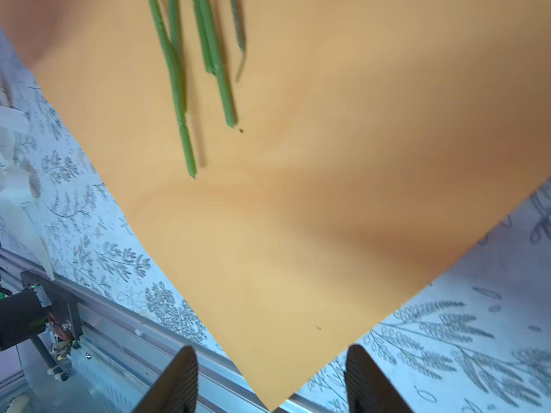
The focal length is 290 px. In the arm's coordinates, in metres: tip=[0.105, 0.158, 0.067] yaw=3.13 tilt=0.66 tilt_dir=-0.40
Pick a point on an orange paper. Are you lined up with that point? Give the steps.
Orange paper: pixel (438, 70)
Spot straight below the gripper: (343, 280)
Offset right in the picture ~ 0.032 m
Offset up in the picture ~ 0.090 m
Picture right, in the arm's axes = (cos(yaw), sin(yaw)) = (cos(3.13), sin(3.13)) = (-1.000, 0.012)
Picture up, in the arm's axes = (-sin(yaw), cos(yaw)) = (-0.012, -1.000)
Move = offset right * picture right + offset up * picture up = 0.032 * (-1.000, 0.012) + 0.090 * (-0.012, -1.000) = (-0.033, -0.090) m
New position = tip + move = (0.105, 0.158) + (-0.033, -0.090) = (0.072, 0.068) m
Distance to move = sqrt((-0.033)**2 + (-0.090)**2) = 0.096 m
Lined up (within 0.02 m)? 0.096 >= 0.02, so no
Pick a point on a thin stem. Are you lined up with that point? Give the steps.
Thin stem: pixel (175, 75)
Spot straight below the gripper: (343, 280)
Offset right in the picture ~ -0.113 m
Offset up in the picture ~ 0.101 m
Picture right, in the arm's axes = (cos(yaw), sin(yaw)) = (cos(3.13), sin(3.13)) = (-1.000, 0.012)
Picture up, in the arm's axes = (-sin(yaw), cos(yaw)) = (-0.012, -1.000)
Move = offset right * picture right + offset up * picture up = -0.113 * (-1.000, 0.012) + 0.101 * (-0.012, -1.000) = (0.112, -0.102) m
New position = tip + move = (0.105, 0.158) + (0.112, -0.102) = (0.217, 0.056) m
Distance to move = sqrt(0.112**2 + (-0.102)**2) = 0.151 m
Lined up (within 0.02 m)? 0.151 >= 0.02, so no
